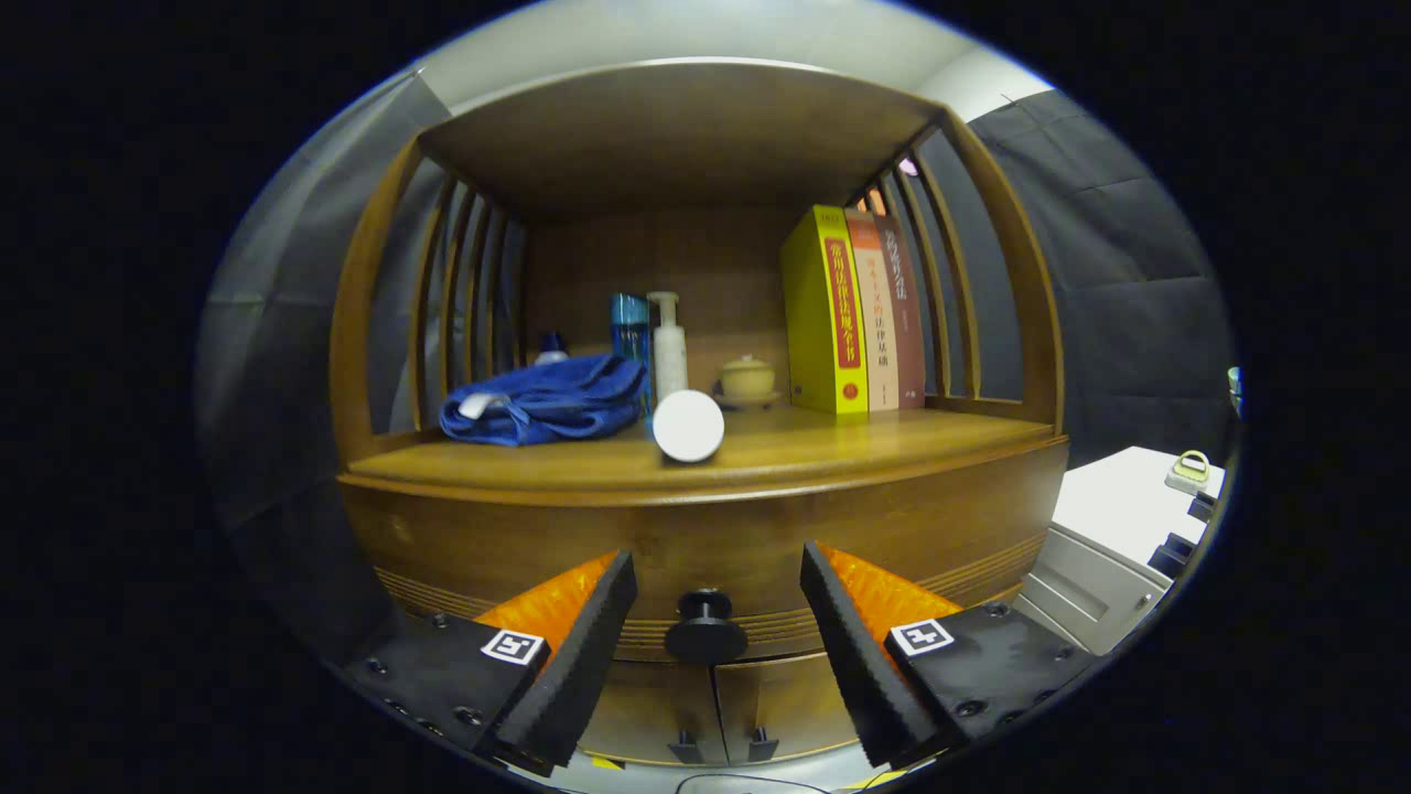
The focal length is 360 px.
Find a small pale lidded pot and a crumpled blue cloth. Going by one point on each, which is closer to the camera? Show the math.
Small pale lidded pot: pixel (749, 377), depth: about 46.4 cm
Crumpled blue cloth: pixel (546, 404), depth: about 27.9 cm
Compare the depths: 27.9 < 46.4
Closer to the camera: crumpled blue cloth
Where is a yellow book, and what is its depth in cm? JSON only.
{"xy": [825, 315], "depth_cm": 39.4}
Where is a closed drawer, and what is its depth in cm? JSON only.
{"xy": [684, 551], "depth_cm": 17.7}
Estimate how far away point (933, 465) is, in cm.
18.8
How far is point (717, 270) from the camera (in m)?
0.539
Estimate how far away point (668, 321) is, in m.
0.490
